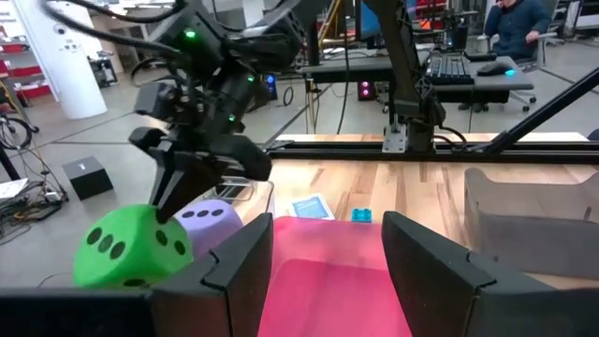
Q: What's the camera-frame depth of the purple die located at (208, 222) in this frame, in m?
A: approx. 0.40 m
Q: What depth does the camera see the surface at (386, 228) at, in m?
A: approx. 0.10 m
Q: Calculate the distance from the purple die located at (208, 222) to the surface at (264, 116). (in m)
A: approx. 4.02 m
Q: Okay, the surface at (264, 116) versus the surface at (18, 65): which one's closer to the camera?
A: the surface at (264, 116)
